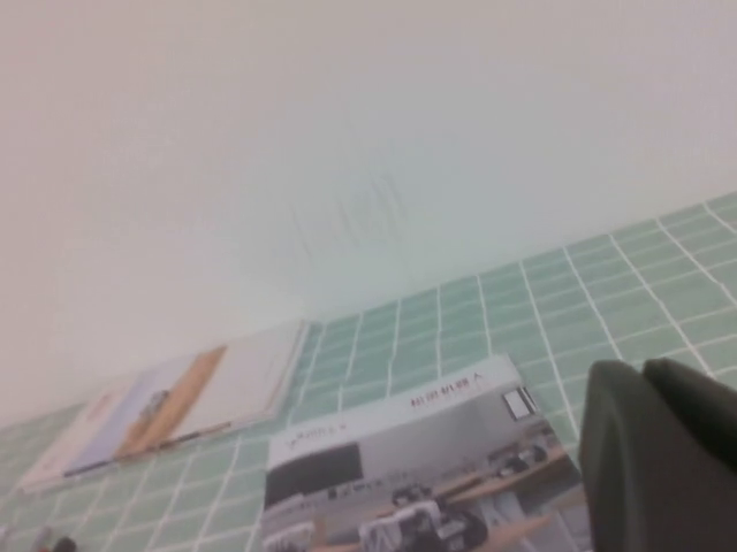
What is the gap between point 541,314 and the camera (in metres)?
0.617

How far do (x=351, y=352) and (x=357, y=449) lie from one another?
0.593 ft

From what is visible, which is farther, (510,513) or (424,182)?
(424,182)

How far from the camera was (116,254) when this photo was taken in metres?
0.814

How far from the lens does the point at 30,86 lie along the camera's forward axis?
73.2 centimetres

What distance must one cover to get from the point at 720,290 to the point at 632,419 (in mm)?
519

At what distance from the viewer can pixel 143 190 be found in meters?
0.770

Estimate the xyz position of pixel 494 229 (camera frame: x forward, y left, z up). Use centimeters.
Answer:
(73.5, -14.3, 5.7)

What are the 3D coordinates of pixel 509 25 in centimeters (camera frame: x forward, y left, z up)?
(64.0, -13.7, 23.6)

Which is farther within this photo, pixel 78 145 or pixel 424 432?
pixel 78 145

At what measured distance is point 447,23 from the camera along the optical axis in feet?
2.117

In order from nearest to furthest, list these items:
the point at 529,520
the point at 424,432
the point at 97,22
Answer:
the point at 529,520 → the point at 424,432 → the point at 97,22

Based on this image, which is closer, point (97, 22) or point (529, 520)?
point (529, 520)

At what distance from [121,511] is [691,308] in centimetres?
49.7

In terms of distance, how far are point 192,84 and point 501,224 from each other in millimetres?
347

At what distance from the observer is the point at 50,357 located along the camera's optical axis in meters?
0.893

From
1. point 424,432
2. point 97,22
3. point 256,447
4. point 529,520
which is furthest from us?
point 97,22

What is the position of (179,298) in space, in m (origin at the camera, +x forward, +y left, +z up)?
(0.830, 0.215, -0.018)

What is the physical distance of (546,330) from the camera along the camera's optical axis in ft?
1.933

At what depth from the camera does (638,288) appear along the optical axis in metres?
0.593

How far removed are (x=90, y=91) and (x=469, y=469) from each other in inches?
21.42

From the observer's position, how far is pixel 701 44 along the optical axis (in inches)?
24.84

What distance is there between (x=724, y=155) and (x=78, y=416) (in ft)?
2.498
